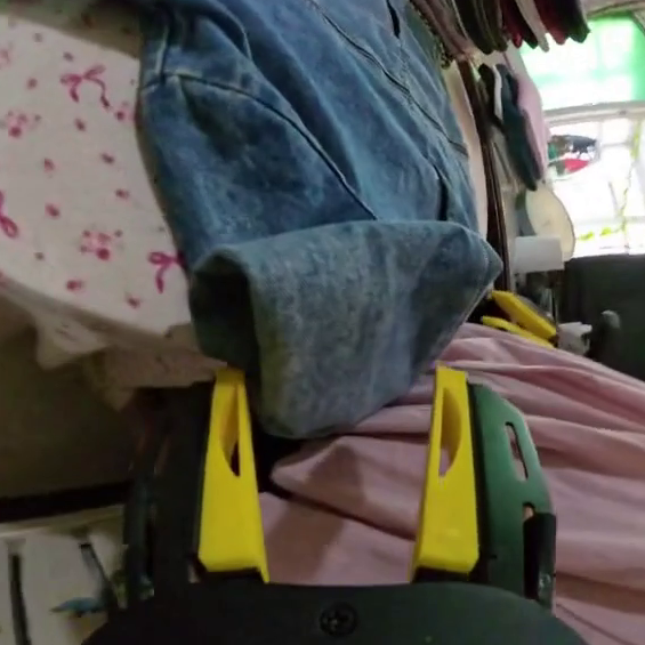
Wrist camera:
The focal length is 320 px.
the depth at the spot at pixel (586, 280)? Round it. It's about 107 cm away.
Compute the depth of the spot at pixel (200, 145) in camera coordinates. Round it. Roughly 16 cm.
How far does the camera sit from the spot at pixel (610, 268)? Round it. Depth: 100 cm.
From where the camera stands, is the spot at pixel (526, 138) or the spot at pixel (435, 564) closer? Should be the spot at pixel (435, 564).
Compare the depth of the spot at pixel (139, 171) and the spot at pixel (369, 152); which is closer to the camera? the spot at pixel (139, 171)
